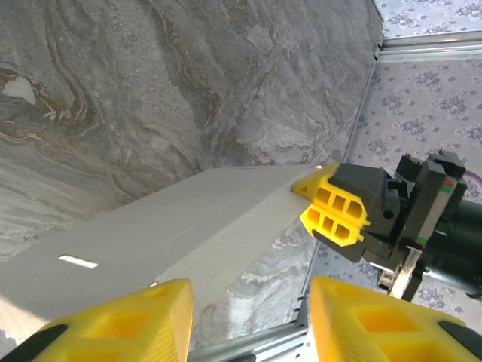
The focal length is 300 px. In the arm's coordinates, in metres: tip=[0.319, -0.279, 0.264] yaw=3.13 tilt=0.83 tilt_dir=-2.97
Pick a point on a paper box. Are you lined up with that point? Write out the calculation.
Paper box: pixel (173, 234)
Going straight down, the gripper lands at: (40, 163)
Offset right in the image ≈ 0.022 m
Offset up in the image ≈ -0.015 m
Image right, in the arm's axes = (cos(yaw), sin(yaw)) = (cos(3.13), sin(3.13)) = (-1.000, 0.012)
Image up, in the arm's axes = (-sin(yaw), cos(yaw)) = (-0.012, -1.000)
Move = offset right × image right + offset up × image up = 0.022 × (-1.000, 0.012) + (-0.015) × (-0.012, -1.000) = (-0.022, 0.015) m
Target = tip + move = (0.319, -0.279) + (-0.022, 0.015) = (0.297, -0.264) m
Distance to move = √((-0.022)² + 0.015²) = 0.027 m
Lined up (within 0.02 m)? 0.027 ≥ 0.02, so no
